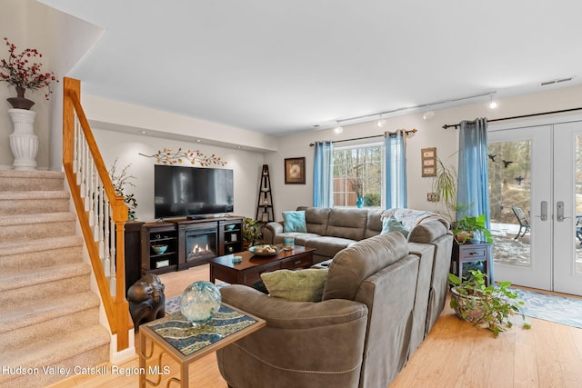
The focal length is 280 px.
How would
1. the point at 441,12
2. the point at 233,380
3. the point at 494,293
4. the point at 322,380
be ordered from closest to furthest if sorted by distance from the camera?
the point at 322,380, the point at 233,380, the point at 441,12, the point at 494,293

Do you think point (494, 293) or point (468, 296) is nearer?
point (468, 296)

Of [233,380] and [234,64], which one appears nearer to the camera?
[233,380]

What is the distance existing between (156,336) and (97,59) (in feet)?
8.69

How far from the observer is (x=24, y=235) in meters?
2.28

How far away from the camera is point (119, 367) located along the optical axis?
1.94 meters

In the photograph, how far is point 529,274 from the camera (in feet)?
11.6

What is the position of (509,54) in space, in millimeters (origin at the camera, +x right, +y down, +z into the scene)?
(1947, -1247, 2463)

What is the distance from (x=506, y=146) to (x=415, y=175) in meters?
1.18

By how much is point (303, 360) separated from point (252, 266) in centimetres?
161

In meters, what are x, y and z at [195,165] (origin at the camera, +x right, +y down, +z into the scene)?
(-1.76, -0.52, 5.12)

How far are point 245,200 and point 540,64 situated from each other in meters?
4.98

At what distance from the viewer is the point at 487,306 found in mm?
2469

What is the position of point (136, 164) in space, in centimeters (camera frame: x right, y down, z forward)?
(-244, -47, 437)

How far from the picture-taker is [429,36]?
2.18 m

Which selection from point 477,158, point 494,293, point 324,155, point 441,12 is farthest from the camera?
point 324,155

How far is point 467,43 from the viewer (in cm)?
228

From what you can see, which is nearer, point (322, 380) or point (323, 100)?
point (322, 380)

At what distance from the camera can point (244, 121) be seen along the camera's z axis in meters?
4.80

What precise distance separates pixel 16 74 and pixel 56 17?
2.49 feet

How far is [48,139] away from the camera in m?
3.30

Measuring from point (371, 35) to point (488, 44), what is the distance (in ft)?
3.37

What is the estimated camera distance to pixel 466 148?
3.74m
